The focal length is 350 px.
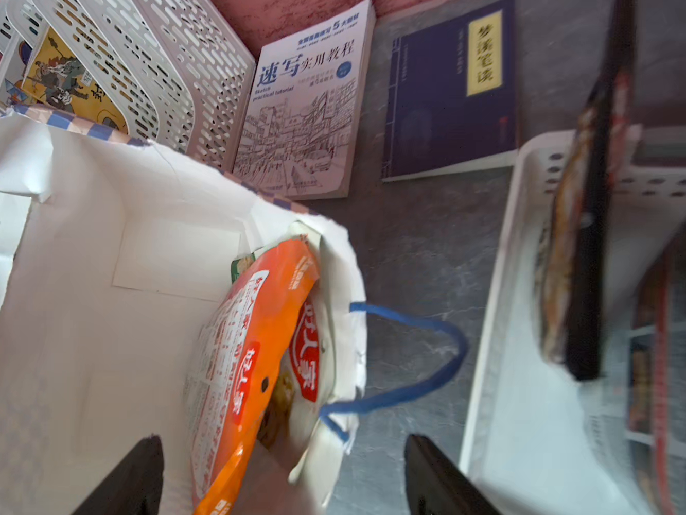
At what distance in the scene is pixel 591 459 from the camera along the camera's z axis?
0.943ft

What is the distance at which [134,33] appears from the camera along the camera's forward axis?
44.9 cm

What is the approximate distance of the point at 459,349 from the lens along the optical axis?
1.088 feet

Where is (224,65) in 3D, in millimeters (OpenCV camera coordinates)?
(-184, -276, 512)

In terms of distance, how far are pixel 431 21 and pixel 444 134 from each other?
0.166 m

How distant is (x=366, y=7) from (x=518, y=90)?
234 millimetres

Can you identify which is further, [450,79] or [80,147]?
[450,79]

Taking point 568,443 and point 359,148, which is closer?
point 568,443

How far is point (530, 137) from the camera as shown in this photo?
37.2 centimetres

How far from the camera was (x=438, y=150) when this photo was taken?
0.396 m

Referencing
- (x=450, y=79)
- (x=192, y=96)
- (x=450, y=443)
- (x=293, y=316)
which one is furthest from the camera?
(x=192, y=96)

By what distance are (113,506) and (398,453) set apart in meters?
0.310

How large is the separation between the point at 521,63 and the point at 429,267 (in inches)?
8.56

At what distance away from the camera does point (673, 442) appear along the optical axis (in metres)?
0.183

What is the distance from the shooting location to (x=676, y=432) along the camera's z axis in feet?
0.598

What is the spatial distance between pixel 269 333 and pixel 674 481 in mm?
185

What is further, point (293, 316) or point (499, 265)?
point (499, 265)

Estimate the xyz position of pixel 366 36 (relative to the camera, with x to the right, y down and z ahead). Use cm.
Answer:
(2.7, -27.6, 48.1)

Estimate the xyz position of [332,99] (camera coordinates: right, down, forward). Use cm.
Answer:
(-1.7, -19.7, 47.1)

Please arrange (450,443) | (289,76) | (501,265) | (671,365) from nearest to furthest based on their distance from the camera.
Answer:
1. (671,365)
2. (501,265)
3. (450,443)
4. (289,76)

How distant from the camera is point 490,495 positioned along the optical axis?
0.983 ft

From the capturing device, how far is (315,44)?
0.516 meters

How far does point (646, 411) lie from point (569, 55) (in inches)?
12.44
